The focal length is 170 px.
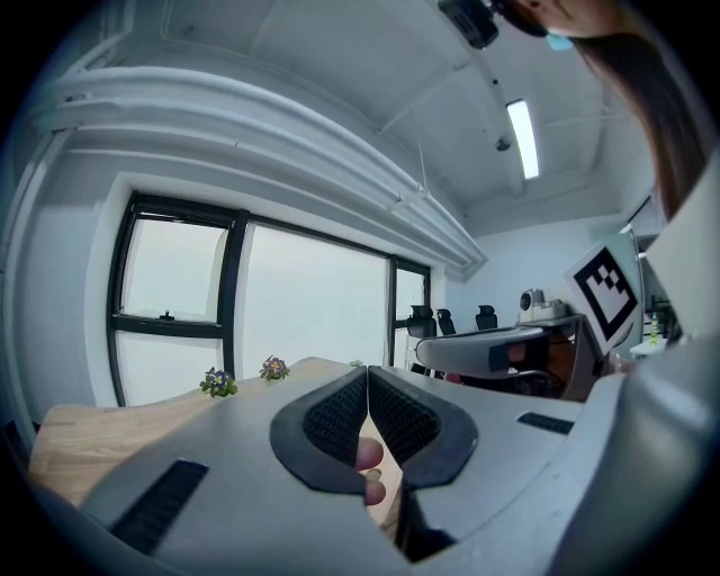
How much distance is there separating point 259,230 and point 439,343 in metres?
1.504

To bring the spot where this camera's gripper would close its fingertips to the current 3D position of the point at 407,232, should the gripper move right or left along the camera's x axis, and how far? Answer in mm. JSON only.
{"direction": "right", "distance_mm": 507}

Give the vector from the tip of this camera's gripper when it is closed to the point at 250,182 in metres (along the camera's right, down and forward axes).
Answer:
(-0.748, -0.722, 0.776)

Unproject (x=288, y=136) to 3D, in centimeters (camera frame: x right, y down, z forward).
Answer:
(-41.6, -82.2, 71.3)

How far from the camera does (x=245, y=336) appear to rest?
1115 mm

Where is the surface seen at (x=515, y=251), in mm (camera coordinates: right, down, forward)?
(2660, -592, 2362)

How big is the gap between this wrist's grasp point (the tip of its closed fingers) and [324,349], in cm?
155.9

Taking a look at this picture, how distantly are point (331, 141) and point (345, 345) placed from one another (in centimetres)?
167.9

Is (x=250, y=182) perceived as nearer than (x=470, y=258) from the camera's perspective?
Yes

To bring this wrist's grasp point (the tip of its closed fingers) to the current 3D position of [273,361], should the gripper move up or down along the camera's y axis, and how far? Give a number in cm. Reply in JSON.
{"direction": "down", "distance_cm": 26.6}

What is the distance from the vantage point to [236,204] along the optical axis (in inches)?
38.34

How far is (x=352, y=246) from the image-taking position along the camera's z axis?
1759 millimetres

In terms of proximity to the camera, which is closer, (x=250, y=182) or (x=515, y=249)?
(x=250, y=182)

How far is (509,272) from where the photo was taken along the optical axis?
95.74 inches

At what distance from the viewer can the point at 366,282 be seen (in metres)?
1.895

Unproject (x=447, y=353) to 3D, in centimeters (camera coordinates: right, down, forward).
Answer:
(6.1, 5.0, 11.2)

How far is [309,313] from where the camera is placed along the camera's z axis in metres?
1.458

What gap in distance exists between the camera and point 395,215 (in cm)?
158.0

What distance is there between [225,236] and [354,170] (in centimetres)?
104.5

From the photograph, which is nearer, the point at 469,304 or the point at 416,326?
the point at 416,326

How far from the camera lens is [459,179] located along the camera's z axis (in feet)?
7.932

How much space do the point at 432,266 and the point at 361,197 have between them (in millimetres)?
1757

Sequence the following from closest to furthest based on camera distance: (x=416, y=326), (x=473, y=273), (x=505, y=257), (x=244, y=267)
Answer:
(x=244, y=267)
(x=416, y=326)
(x=505, y=257)
(x=473, y=273)

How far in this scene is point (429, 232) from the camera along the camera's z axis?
1878 millimetres

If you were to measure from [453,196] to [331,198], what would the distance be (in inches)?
110.44

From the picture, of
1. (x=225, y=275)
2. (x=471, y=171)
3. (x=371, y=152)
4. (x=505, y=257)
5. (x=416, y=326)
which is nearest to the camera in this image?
(x=371, y=152)

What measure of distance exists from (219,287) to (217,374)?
81.9 cm
